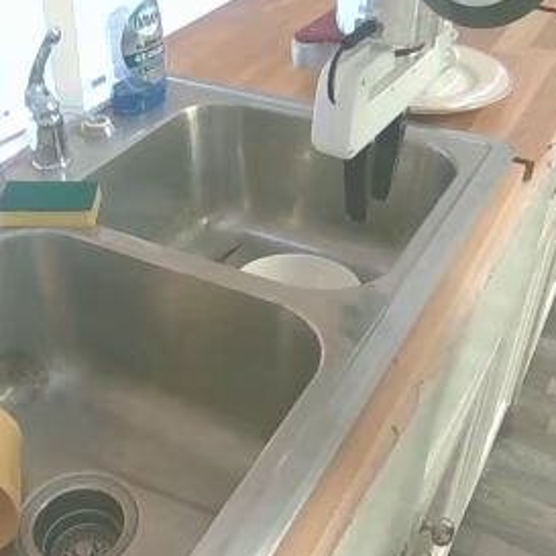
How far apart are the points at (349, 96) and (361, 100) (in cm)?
1.6
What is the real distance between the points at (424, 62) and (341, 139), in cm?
15.1
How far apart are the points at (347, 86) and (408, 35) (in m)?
0.07
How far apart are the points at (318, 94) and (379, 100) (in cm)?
6.2
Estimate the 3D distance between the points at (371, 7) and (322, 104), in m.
0.08
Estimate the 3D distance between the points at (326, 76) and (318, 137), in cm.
5.0
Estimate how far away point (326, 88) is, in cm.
61.5
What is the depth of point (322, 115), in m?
0.63
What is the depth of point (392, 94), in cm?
67.8
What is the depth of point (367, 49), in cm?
63.4
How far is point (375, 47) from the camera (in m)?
0.64
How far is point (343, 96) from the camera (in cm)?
61.7
